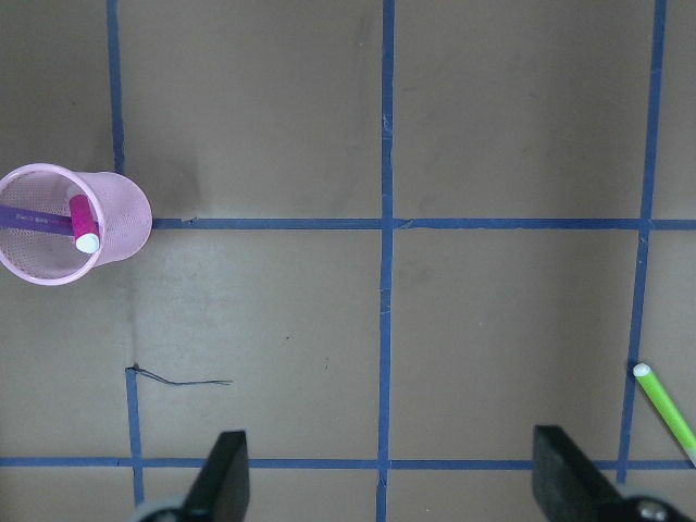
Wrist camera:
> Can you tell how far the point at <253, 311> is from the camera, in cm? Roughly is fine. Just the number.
48
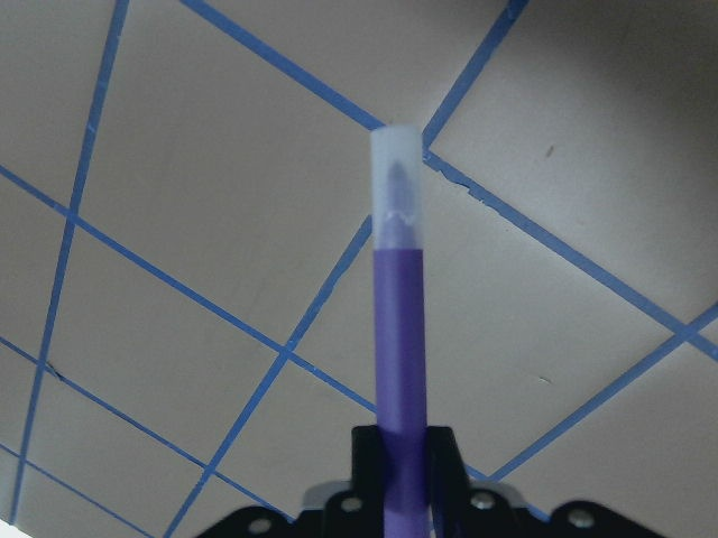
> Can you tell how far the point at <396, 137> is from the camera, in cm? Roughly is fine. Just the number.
15
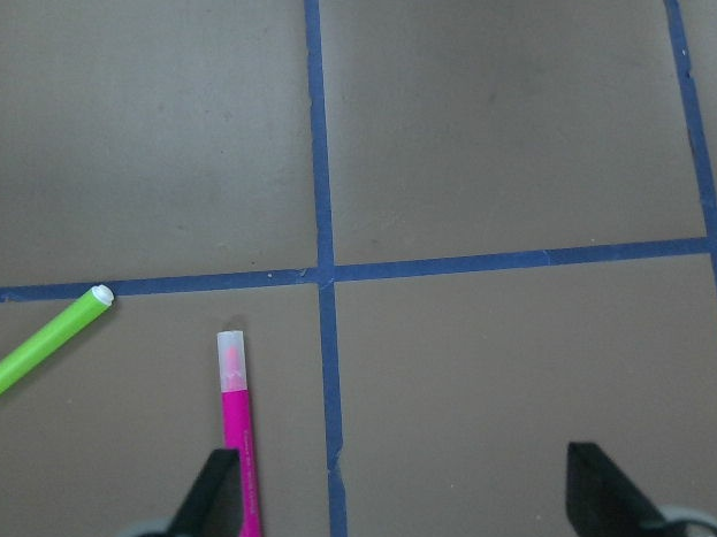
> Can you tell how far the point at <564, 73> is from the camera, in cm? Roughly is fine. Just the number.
35
